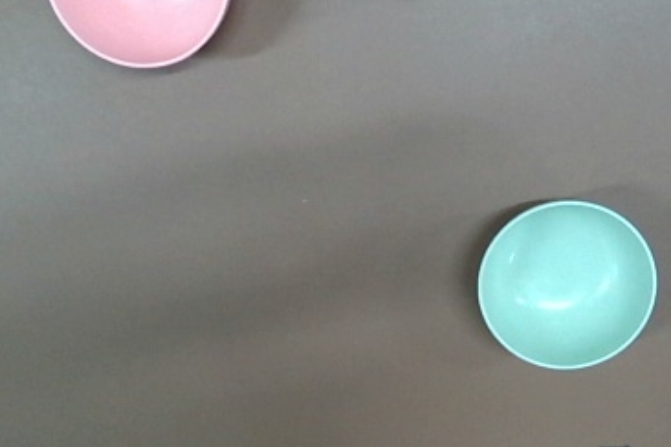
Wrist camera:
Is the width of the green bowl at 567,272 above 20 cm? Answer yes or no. No.
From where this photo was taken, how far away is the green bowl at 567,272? 582 mm.
